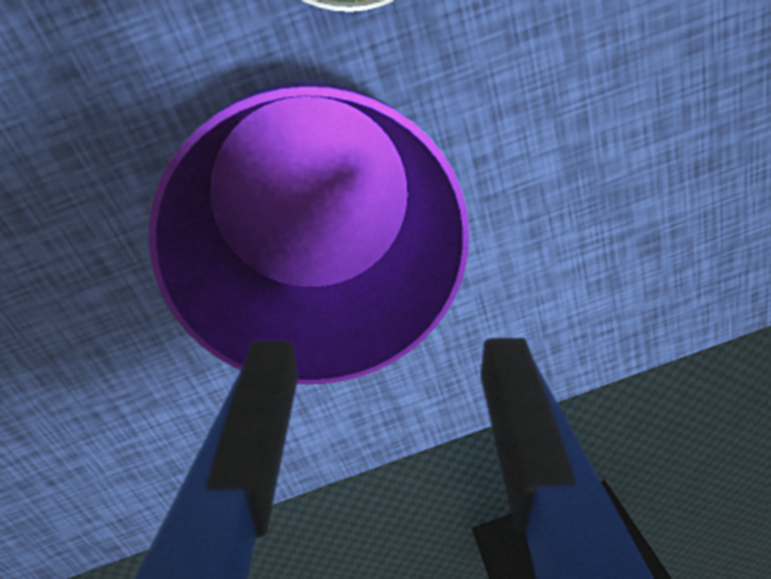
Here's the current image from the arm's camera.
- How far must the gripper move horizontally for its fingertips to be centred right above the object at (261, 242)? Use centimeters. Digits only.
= 1.9
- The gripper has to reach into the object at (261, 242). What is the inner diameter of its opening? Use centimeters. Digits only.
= 11.5
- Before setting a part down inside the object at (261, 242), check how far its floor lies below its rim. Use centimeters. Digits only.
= 7.3
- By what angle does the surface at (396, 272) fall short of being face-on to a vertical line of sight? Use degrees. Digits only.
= 78
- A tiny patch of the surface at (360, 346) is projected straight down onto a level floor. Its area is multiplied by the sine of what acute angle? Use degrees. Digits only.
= 2
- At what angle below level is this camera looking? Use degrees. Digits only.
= 62
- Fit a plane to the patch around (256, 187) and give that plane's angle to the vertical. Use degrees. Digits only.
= 90
